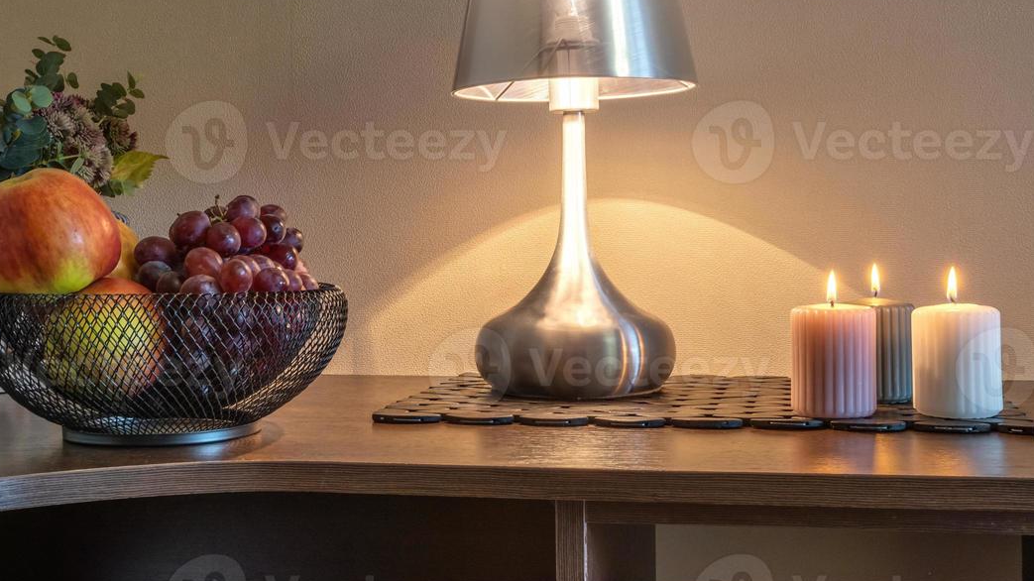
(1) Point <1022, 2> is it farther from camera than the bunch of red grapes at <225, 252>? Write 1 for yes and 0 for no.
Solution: 1
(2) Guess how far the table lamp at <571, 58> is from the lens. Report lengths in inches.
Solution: 47.7 inches, roughly.
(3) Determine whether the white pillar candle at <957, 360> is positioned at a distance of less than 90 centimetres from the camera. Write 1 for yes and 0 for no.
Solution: 0
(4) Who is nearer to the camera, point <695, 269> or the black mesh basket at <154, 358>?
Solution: That would be the black mesh basket at <154, 358>.
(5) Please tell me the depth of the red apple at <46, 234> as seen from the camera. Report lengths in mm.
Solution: It's 1057 millimetres away.
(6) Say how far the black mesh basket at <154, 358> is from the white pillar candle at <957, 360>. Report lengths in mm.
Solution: Around 485 millimetres.
